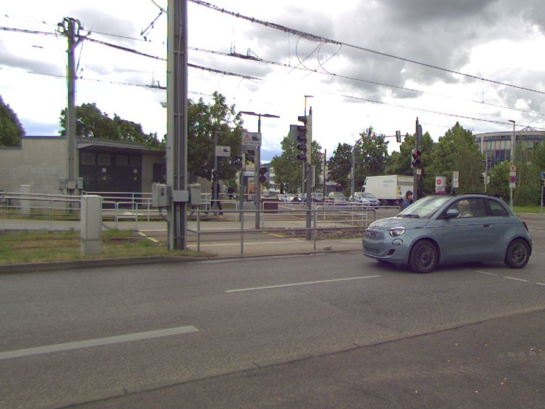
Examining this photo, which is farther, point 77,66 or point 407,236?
point 77,66

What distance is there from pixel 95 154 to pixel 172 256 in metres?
20.9

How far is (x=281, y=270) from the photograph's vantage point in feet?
30.2

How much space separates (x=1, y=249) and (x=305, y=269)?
684 cm

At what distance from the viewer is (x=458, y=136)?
60.0 meters

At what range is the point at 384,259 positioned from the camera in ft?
34.0

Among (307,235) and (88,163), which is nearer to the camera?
(307,235)

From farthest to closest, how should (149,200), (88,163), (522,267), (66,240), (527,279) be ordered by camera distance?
(88,163)
(66,240)
(149,200)
(522,267)
(527,279)

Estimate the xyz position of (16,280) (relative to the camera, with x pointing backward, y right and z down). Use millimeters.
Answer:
(-8194, -3901, 1123)

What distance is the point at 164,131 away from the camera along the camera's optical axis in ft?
37.9

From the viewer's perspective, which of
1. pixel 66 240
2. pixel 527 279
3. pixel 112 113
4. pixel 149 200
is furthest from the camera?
pixel 112 113

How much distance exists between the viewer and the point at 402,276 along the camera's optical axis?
8.48 meters

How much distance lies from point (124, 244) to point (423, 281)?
25.2ft

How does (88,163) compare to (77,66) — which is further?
(88,163)

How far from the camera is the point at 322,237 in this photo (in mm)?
14626

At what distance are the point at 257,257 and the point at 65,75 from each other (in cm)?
1679

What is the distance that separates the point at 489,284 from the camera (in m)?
7.69

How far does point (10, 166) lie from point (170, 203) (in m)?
22.2

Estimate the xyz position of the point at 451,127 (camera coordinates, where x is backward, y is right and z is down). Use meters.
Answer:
(-60.78, 22.95, -9.53)

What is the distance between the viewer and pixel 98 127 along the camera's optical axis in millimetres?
51623

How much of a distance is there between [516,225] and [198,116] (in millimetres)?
24542

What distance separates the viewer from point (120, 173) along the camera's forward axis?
3161 cm

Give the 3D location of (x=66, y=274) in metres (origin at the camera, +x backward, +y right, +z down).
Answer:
(-8.61, -3.33, 1.10)
